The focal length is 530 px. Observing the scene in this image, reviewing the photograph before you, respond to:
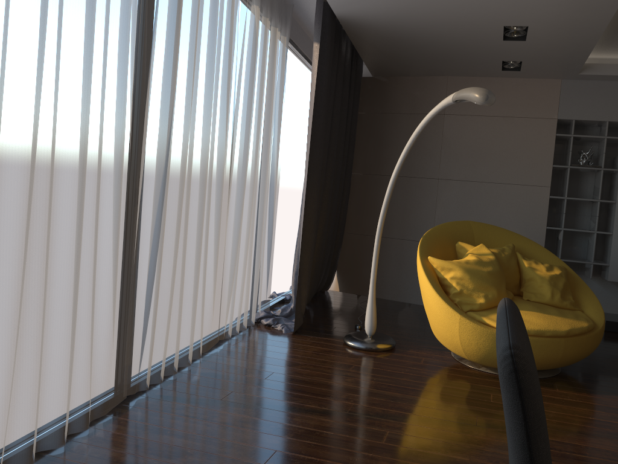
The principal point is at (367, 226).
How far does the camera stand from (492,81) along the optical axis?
559cm

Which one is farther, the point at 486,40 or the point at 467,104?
the point at 467,104

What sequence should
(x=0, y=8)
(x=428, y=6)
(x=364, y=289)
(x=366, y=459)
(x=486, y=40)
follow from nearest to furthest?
(x=0, y=8)
(x=366, y=459)
(x=428, y=6)
(x=486, y=40)
(x=364, y=289)

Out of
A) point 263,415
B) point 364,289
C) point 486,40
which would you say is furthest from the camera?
point 364,289

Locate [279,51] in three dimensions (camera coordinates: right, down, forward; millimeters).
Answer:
(-725, -1454, 4398)

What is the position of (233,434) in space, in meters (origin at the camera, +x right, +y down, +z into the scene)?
(-0.61, 0.94, 2.41)

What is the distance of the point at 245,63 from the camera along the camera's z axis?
147 inches

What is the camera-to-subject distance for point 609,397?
10.9 feet

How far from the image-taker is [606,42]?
475 cm

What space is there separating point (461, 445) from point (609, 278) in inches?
140

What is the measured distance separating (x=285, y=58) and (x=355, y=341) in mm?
2407

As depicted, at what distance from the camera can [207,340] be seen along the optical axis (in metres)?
3.51

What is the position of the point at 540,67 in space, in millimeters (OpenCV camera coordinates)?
(1656, -1516, 5076)

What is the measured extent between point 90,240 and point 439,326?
7.17 feet

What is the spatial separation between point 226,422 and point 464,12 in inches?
122

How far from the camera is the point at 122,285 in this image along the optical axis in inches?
98.7

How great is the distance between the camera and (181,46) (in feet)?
9.42

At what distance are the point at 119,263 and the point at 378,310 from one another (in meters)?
3.22

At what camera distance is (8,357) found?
1.83 m

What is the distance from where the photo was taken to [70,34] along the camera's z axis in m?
2.03

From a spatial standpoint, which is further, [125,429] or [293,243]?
[293,243]

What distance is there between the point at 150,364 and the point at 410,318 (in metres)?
2.83
